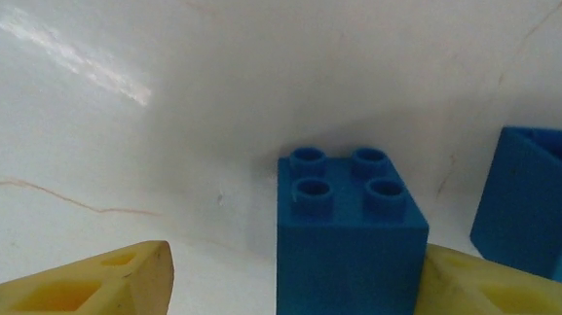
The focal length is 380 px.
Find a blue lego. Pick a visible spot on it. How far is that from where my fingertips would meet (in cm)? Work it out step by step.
Where the fingertips would meet: pixel (291, 261), depth: about 9.4 cm
Blue lego: pixel (353, 227), depth: about 7.7 cm
Ahead = object depth - fingertip depth = 7.7 - 9.4 = -1.7 cm
Right of the fingertips: about 1.2 cm
Down from the fingertips: about -1.3 cm
Total distance = sqrt(ahead^2 + right^2 + down^2) = sqrt((-1.7)^2 + 1.2^2 + (-1.3)^2) = 2.5 cm
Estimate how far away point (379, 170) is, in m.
0.09
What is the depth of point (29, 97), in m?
0.10
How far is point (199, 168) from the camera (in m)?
0.11
